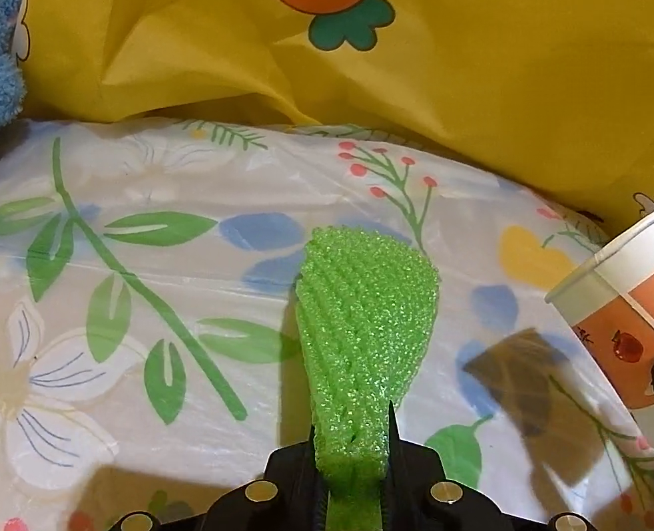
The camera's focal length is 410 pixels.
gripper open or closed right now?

It's closed around the green sparkly item.

Estimate the camera's range to the spot at (417,239). (in cm)

25.2 cm from the camera.

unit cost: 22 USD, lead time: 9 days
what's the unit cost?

22 USD

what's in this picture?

A black gripper holds a green, textured, sparkly item over a floral plastic sheet, with a yellow sheet or bag behind and a fruit-print cup on the right.

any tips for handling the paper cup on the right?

grip gently, don't crush it

